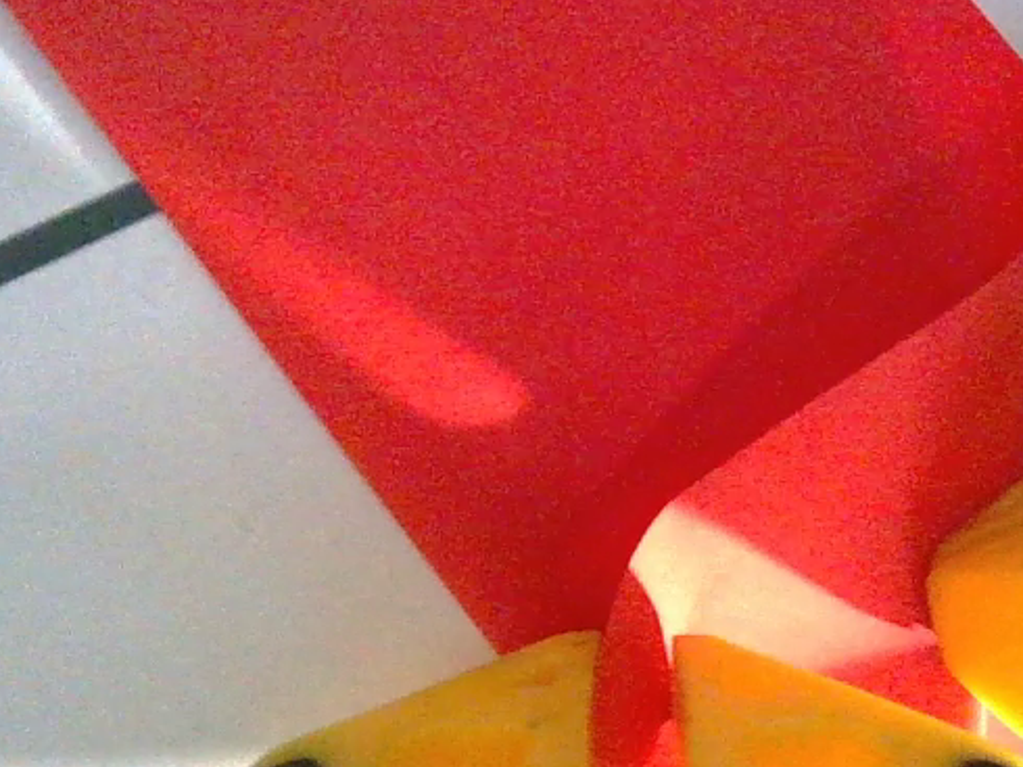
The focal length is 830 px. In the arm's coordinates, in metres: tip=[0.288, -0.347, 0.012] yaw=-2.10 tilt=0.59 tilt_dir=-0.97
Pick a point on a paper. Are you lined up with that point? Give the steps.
Paper: at (587, 180)
Spot straight below the gripper: (634, 673)
Gap right in the image ≈ -0.006 m
Gap up in the image ≈ 0.056 m
Image right, in the arm's axes = (cos(yaw), sin(yaw)) = (cos(-2.10), sin(-2.10)) = (-0.505, -0.863)
Image up, in the arm's axes = (-sin(yaw), cos(yaw)) = (0.863, -0.505)
Move = gap right * image right + gap up * image up = -0.006 * (-0.505, -0.863) + 0.056 * (0.863, -0.505) = (0.051, -0.023) m
Goal = tip + move = (0.288, -0.347) + (0.051, -0.023) = (0.339, -0.370) m
Length of the move = sqrt(0.051^2 + (-0.023)^2) = 0.056 m
Lined up (within 0.02 m)? 0.056 >= 0.02, so no
